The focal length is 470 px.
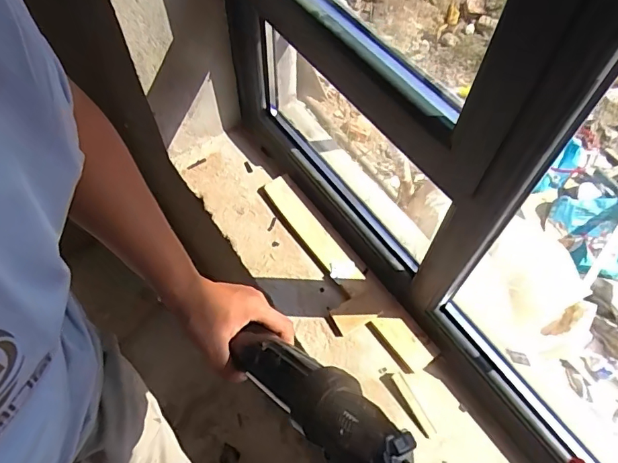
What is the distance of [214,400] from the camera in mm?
1570

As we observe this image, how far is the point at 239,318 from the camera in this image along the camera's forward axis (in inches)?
19.62

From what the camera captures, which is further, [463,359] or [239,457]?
[239,457]

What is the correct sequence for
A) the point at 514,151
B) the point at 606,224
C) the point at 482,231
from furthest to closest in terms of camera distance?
the point at 606,224 → the point at 482,231 → the point at 514,151

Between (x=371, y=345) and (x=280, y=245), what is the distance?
29.7cm

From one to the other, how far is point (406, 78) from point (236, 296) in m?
0.391

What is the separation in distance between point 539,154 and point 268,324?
368 millimetres

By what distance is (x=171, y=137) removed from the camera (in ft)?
3.711

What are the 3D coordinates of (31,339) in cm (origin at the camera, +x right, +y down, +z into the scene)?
(-14.9, 5.8, 25.3)

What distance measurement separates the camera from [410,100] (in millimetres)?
649

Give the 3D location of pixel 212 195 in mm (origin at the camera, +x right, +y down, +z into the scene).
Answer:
(-230, -86, 1121)

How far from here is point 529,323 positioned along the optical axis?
1439 mm

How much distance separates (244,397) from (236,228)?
0.748 metres

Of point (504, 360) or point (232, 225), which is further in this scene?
point (232, 225)

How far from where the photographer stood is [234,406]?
156.5 cm

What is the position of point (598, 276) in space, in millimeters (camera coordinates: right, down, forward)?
(1191, 184, 1930)

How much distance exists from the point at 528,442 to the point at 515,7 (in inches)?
28.40

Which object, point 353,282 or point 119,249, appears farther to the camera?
point 353,282

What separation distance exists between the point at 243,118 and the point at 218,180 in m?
0.186

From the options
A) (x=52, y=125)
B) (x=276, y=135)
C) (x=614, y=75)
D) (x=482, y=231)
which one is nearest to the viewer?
(x=52, y=125)

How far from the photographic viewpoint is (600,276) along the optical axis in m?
1.938

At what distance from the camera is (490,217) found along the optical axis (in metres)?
0.662

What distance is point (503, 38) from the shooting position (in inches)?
22.63
